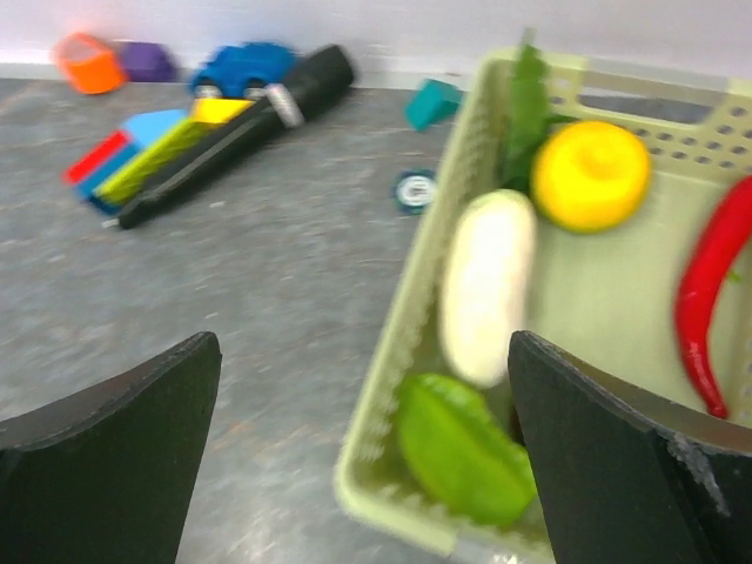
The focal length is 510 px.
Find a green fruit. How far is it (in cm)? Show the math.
Position in the image: (469, 464)
Opposite edges: (404, 381), (515, 520)
Size in pixels = √((515 - 404)² + (520 - 381)²) = 178 px
Real size ≈ 9.5 cm
Distance = focal length × real size / size in pixels = 510 × 9.5 / 178 = 27.2 cm
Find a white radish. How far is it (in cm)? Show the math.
Position in the image: (494, 243)
Opposite edges: (472, 383), (499, 190)
Size in pixels = √((499 - 472)² + (383 - 190)²) = 195 px
Real size ≈ 12.3 cm
Distance = focal length × real size / size in pixels = 510 × 12.3 / 195 = 32.2 cm
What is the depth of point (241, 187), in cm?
42.5
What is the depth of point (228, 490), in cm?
34.4
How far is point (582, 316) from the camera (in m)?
0.340
